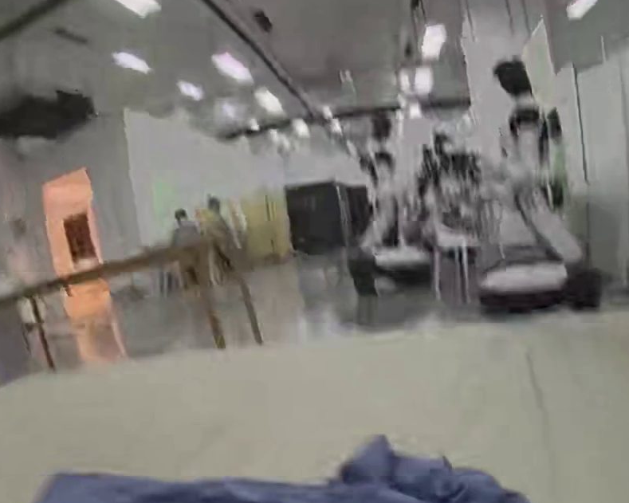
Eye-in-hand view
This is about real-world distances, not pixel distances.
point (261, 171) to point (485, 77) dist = 14.2 feet
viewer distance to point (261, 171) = 27.4 feet
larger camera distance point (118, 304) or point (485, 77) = point (118, 304)
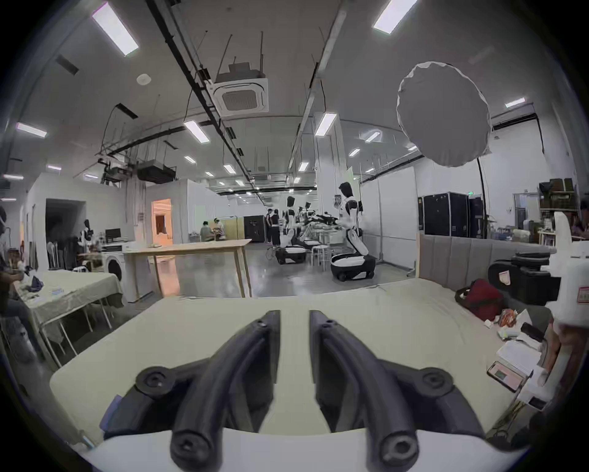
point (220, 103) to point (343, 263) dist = 11.7 feet
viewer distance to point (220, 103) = 7.9 feet
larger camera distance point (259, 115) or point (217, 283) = point (259, 115)
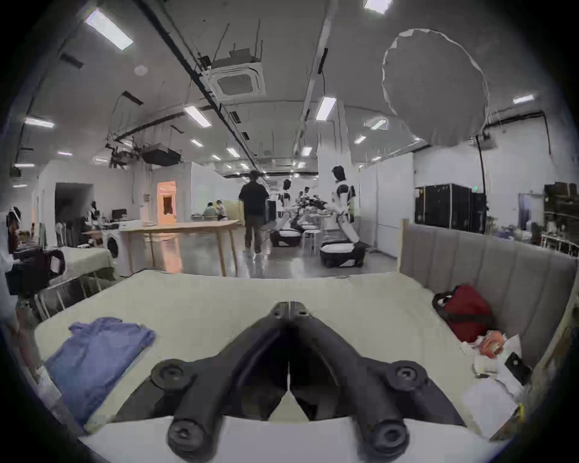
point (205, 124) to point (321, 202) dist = 13.4 feet
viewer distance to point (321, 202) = 7.6 feet
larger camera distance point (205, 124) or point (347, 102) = point (347, 102)
